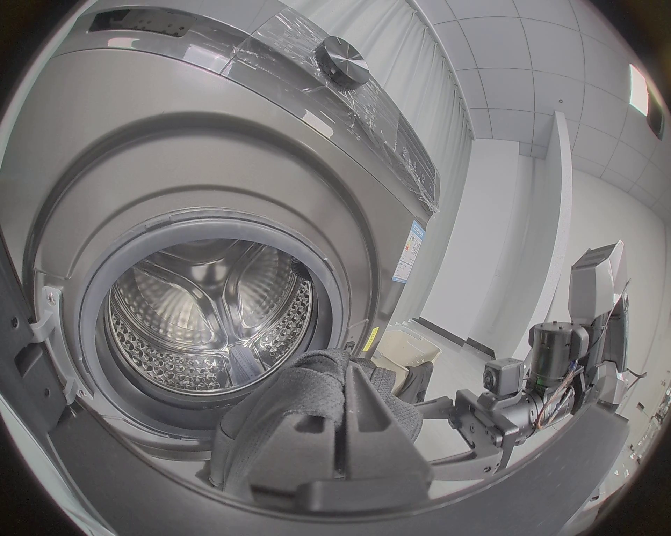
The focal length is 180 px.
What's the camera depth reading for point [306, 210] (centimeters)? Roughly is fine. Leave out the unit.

17

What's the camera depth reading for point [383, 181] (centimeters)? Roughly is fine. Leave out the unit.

21

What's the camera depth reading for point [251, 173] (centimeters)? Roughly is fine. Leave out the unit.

13

